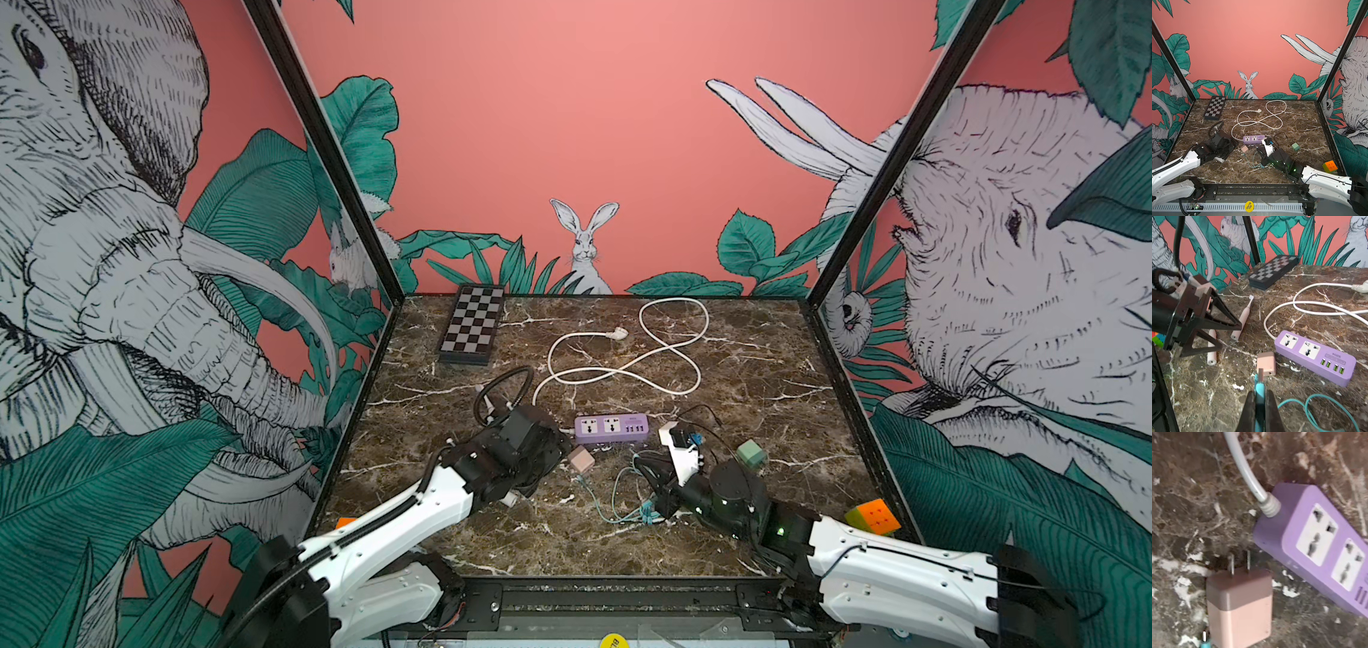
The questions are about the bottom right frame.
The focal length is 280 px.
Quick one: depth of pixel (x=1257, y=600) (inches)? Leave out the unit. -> 7.2
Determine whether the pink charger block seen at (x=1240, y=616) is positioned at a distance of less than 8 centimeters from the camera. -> No
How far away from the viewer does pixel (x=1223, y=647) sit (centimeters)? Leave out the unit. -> 17.9
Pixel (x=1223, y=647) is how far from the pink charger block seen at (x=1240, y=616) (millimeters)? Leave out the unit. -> 23
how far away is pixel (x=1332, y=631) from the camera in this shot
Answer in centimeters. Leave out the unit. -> 29.3
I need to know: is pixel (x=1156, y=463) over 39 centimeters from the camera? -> No
